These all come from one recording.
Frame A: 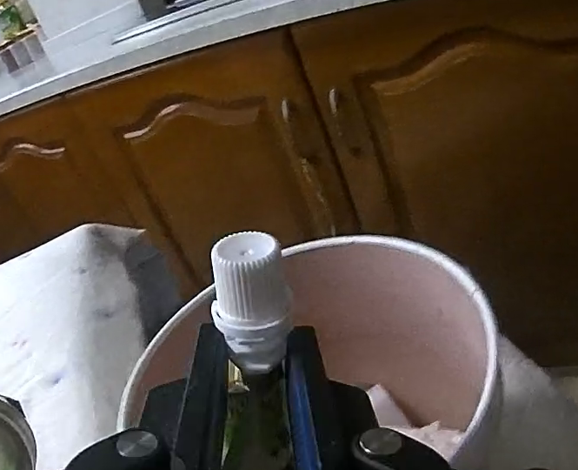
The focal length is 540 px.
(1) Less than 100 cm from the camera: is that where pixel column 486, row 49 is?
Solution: Yes
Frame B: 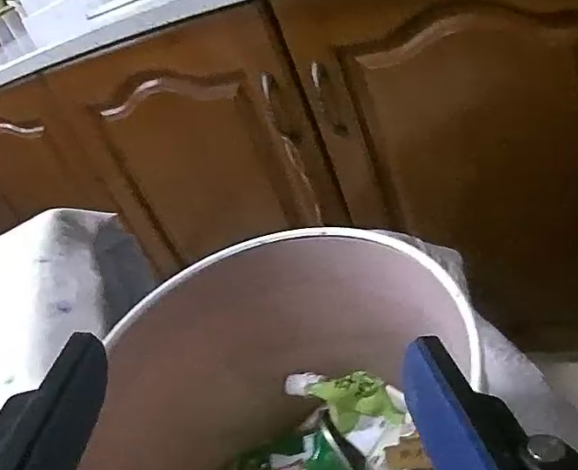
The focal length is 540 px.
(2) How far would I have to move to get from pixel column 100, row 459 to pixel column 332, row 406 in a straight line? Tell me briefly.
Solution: Straight line: 14.0 cm.
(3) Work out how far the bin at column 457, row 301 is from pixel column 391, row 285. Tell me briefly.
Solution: Close to 6.7 cm.
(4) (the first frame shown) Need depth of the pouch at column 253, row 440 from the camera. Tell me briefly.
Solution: That's 11.0 cm.
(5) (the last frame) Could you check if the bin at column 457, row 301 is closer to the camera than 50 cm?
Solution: Yes
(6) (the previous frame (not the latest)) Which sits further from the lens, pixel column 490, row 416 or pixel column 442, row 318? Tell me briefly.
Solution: Pixel column 442, row 318 is deeper.
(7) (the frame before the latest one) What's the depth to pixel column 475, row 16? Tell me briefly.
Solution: 55.9 cm.
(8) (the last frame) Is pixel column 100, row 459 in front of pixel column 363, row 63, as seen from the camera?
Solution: Yes
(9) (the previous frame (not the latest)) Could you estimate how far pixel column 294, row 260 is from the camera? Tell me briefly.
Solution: 34.8 cm, roughly.
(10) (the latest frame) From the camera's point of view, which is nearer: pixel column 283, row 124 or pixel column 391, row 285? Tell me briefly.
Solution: Looks like pixel column 391, row 285.
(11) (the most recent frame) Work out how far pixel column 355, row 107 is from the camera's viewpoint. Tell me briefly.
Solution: The camera is 67.7 cm from pixel column 355, row 107.
